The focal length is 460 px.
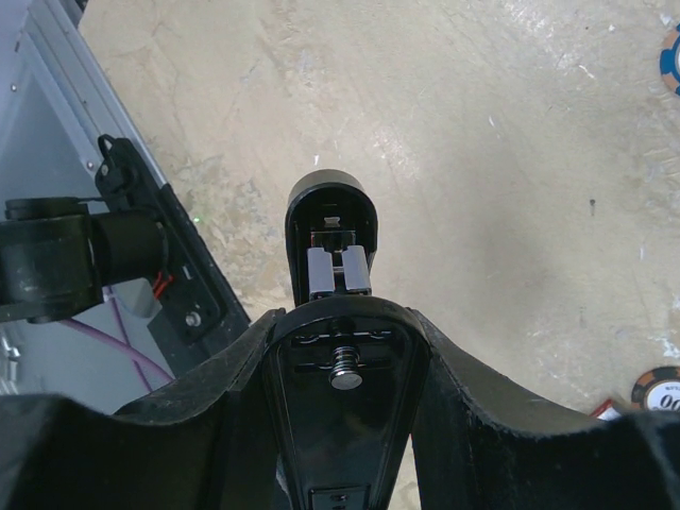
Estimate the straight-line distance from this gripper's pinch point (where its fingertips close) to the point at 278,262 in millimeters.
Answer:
227

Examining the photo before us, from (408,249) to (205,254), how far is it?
19.8cm

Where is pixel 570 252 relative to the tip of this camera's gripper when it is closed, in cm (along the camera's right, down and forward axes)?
(12.4, -3.0, 9.9)

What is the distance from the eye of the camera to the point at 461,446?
0.216 ft

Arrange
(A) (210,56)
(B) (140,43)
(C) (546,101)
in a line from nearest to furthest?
(C) (546,101) → (A) (210,56) → (B) (140,43)

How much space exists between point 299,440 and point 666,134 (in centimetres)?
21.7

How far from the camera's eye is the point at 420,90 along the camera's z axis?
27.8 centimetres

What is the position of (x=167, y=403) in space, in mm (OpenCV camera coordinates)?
(-28, 24, 75)

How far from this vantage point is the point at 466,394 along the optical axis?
79 millimetres

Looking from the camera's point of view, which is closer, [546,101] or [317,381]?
[317,381]

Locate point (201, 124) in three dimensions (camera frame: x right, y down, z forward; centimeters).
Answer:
(-11.6, -10.9, 38.9)

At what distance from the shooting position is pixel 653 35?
210mm

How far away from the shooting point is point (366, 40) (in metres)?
0.292

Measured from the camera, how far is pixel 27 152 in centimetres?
55.7

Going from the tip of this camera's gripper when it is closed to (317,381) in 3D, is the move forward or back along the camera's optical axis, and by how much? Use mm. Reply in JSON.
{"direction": "back", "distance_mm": 40}

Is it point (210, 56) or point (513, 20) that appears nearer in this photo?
point (513, 20)

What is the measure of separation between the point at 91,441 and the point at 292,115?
0.318 metres

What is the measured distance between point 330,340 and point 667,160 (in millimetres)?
206

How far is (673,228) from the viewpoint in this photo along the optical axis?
0.219 m

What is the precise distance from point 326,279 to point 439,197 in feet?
0.601

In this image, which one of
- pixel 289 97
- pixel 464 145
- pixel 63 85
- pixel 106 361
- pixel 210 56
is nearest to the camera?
pixel 464 145

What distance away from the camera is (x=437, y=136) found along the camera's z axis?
0.277m

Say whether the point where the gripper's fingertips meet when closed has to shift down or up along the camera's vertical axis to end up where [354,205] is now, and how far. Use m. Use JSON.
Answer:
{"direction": "up", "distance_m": 0.043}

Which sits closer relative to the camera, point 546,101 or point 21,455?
point 21,455

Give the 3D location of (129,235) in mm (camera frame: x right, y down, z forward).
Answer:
(-176, -16, 389)

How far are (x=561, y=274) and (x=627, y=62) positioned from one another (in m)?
0.110

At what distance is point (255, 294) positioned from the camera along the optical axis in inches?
15.33
